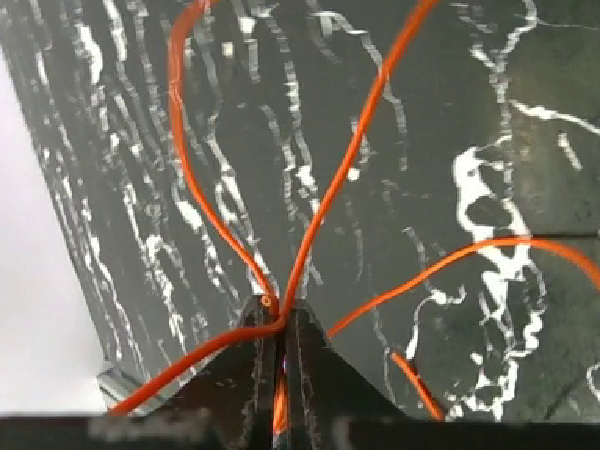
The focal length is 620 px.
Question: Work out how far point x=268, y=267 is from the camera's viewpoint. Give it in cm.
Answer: 31.9

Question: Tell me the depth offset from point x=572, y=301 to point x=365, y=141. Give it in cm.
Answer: 4.8

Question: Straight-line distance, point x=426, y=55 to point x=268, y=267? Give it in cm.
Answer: 15.5

